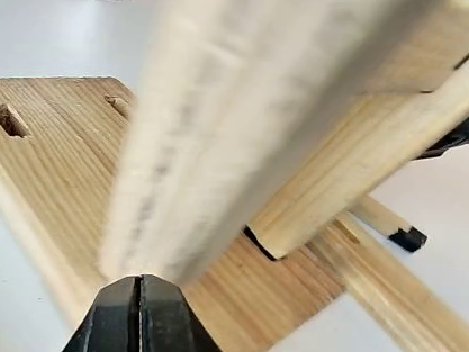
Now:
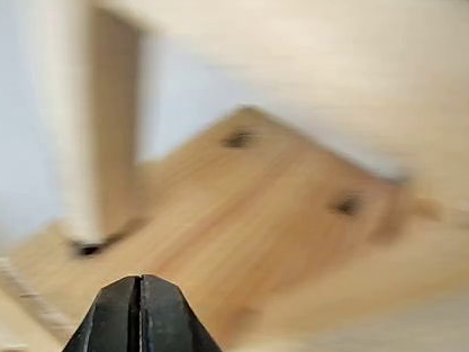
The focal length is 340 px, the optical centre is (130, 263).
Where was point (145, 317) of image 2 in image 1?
on the gripper
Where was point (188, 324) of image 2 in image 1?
on the gripper
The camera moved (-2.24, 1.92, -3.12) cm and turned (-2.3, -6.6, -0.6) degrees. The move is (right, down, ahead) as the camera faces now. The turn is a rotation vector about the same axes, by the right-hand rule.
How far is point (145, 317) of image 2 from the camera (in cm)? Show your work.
Match in image 1: it moves with the camera, so can't triangulate
Estimated depth ≈ 7.4 cm
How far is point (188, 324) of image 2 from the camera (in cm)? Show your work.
Match in image 1: it moves with the camera, so can't triangulate
Estimated depth ≈ 7.1 cm
